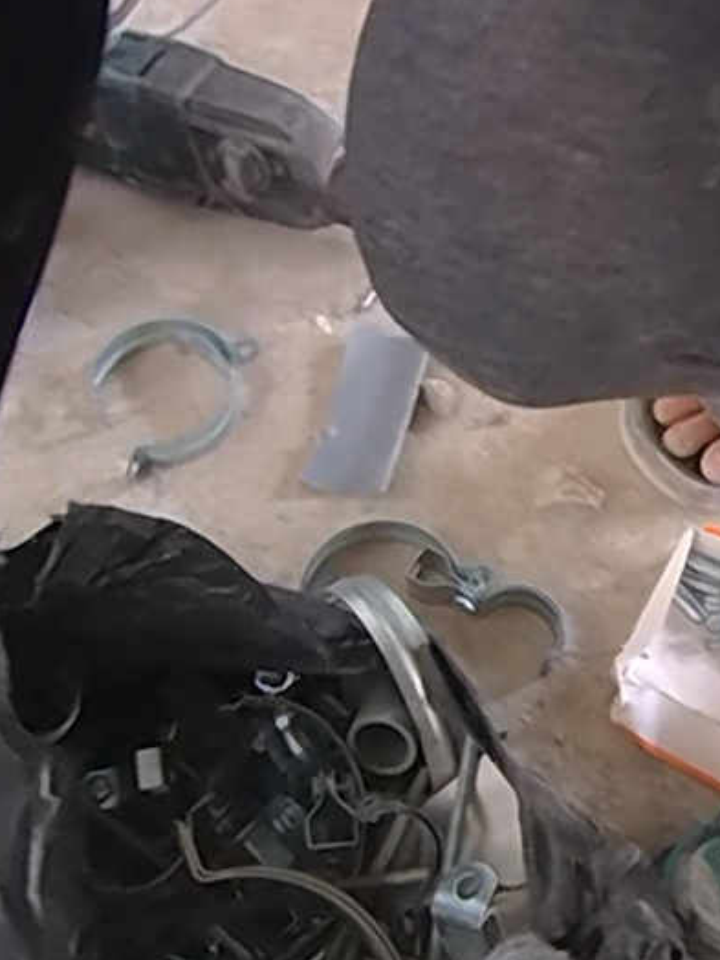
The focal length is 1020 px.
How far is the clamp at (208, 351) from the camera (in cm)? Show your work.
Edge pixels: (96, 359), (254, 359)
Actual span ≈ 10.2 cm
Apparent span = 254 - 96 = 158 px
Depth = focal length × actual span / apparent span = 1020 × 10.2 / 158 = 65.8 cm
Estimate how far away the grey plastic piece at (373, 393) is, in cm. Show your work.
Edge pixels: (384, 313), (325, 493)
Actual span ≈ 12.3 cm
Apparent span = √((384 - 325)² + (493 - 313)²) = 189 px
Depth = focal length × actual span / apparent span = 1020 × 12.3 / 189 = 66.4 cm
